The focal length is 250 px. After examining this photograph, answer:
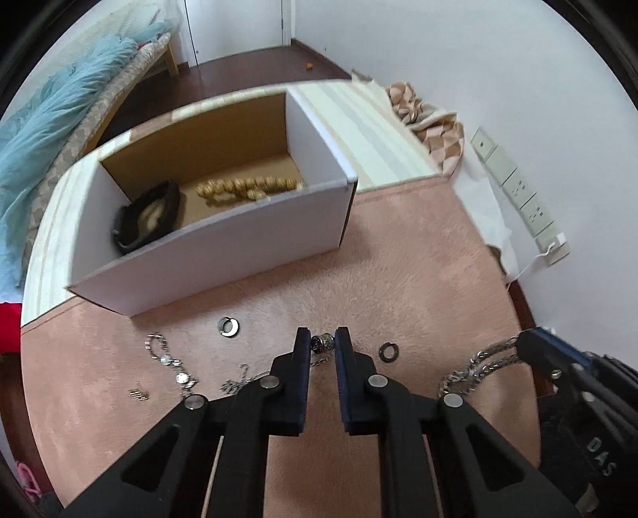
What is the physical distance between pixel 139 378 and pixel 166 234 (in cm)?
11.5

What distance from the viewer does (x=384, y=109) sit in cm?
26.7

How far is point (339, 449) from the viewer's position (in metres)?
0.124

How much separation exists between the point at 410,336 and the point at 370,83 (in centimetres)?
93.9

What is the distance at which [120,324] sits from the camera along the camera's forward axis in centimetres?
14.3

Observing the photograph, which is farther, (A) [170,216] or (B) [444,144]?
(B) [444,144]

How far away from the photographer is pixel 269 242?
0.136 meters

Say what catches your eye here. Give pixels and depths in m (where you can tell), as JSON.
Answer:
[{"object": "white box", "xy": [223, 239], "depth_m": 0.116}, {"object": "black pouch", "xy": [146, 217], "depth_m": 0.180}, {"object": "pink blanket", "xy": [399, 279], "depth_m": 0.172}, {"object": "linked bracelet", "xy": [168, 361]}, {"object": "thin chain", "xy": [239, 383]}, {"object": "silver ring", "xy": [228, 327]}]

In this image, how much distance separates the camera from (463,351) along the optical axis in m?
0.152

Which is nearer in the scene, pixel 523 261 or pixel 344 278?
pixel 344 278

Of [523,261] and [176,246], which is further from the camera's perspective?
[523,261]

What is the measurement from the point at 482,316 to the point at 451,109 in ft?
2.522

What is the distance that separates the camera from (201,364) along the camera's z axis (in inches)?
5.51

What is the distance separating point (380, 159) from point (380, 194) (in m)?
0.049

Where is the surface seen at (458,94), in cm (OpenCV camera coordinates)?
(43.2, -55.5, 53.0)

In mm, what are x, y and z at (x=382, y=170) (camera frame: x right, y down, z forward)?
(59, -96, 216)

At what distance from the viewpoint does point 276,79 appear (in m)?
1.130

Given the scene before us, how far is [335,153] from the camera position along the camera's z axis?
12.2 cm
